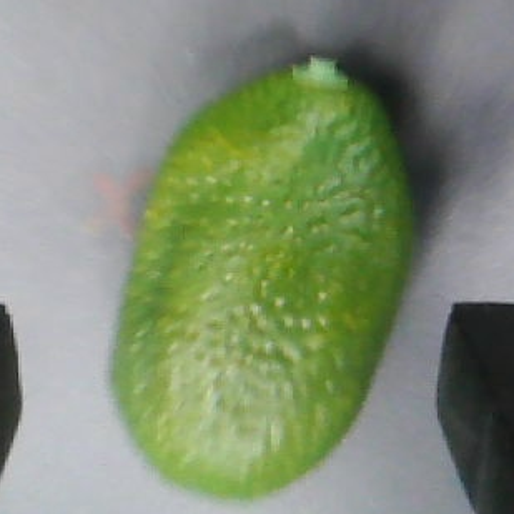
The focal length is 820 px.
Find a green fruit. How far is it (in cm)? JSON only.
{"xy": [268, 273], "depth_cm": 13.4}
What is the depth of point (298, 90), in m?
0.139
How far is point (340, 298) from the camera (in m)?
0.134
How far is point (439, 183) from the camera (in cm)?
15.8
